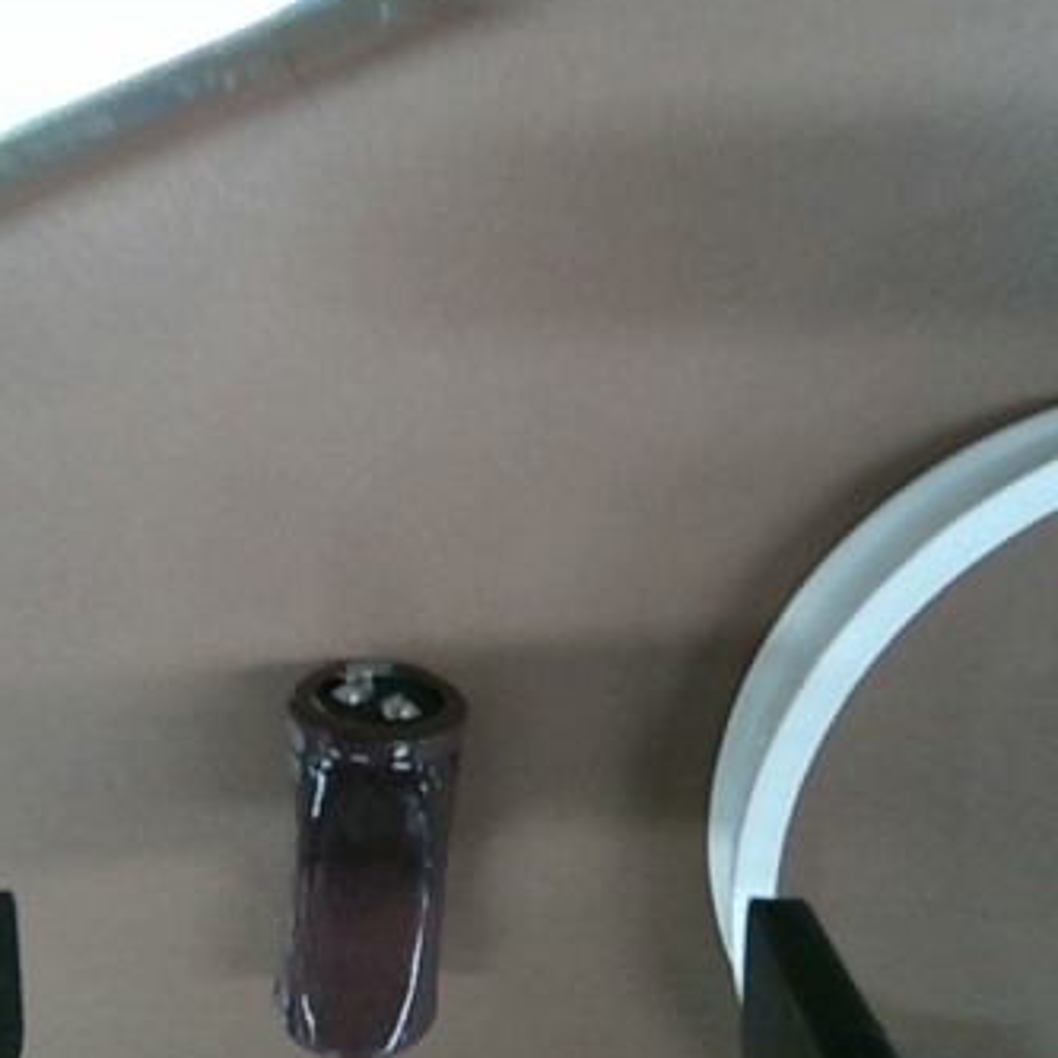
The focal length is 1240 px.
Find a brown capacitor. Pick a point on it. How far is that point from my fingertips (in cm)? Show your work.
Where the fingertips would meet: at (380, 965), depth ≈ 16.4 cm
Brown capacitor: at (373, 859), depth ≈ 20.0 cm
Ahead = object depth - fingertip depth = 20.0 - 16.4 = 3.6 cm
Right of the fingertips ≈ -0.3 cm
Down from the fingertips ≈ -0.4 cm
Straight-line distance = sqrt(ahead^2 + right^2 + down^2) = sqrt(3.6^2 + (-0.3)^2 + (-0.4)^2) = 3.6 cm
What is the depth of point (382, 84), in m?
0.19
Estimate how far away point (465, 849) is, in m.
0.23
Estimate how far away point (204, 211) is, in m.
0.20
